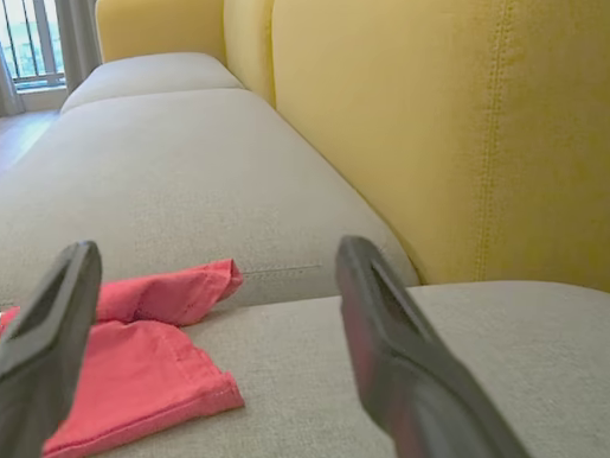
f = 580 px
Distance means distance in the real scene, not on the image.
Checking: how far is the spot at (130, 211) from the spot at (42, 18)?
Roughly 3.308m in a straight line.
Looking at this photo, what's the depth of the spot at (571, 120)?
Estimated at 0.541m.
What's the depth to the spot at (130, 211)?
Roughly 0.656m.
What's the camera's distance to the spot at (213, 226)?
About 0.626m.
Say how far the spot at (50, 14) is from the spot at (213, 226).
That's roughly 3.353m.
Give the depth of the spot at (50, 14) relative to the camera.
3.345m or so.
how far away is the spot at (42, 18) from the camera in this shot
The spot at (42, 18) sits about 3.359m away.
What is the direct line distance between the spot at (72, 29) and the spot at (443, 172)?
Looks like 3.275m.
